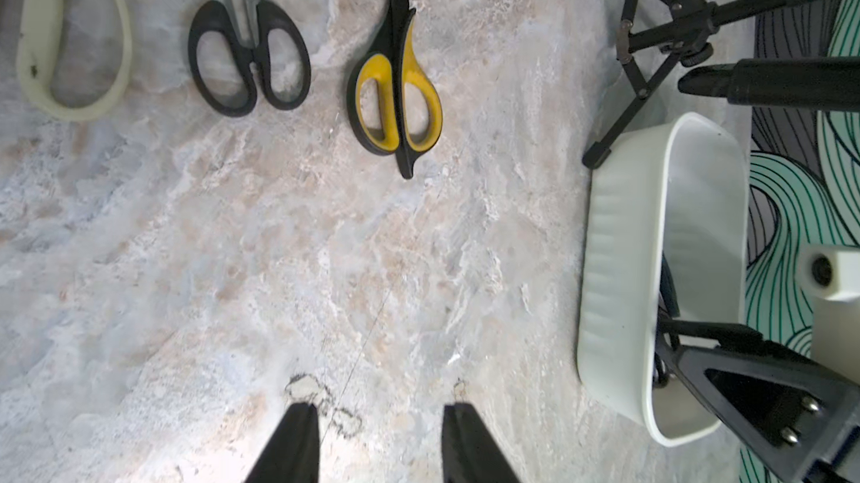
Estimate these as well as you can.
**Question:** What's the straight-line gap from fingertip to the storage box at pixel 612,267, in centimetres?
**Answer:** ~29.1 cm.

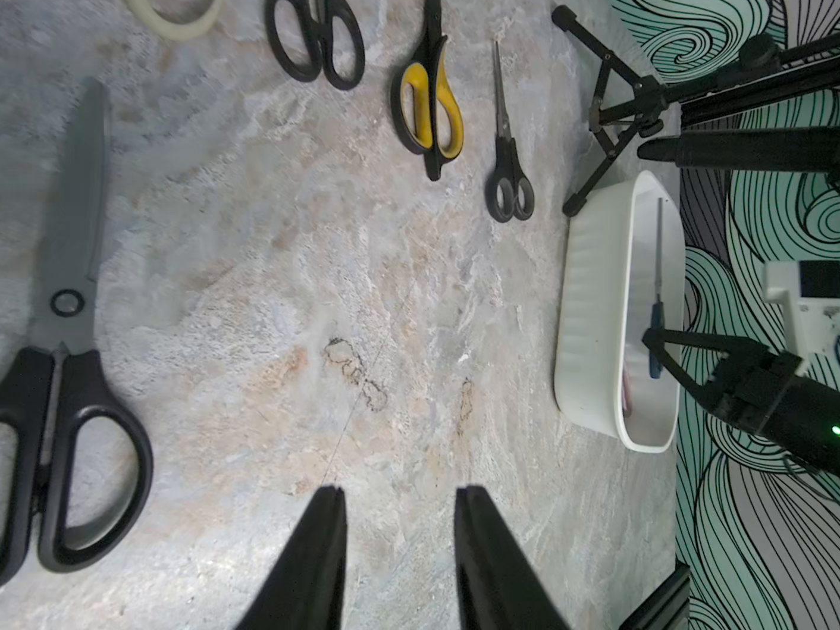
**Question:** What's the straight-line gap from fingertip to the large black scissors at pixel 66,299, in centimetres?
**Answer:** ~13.9 cm.

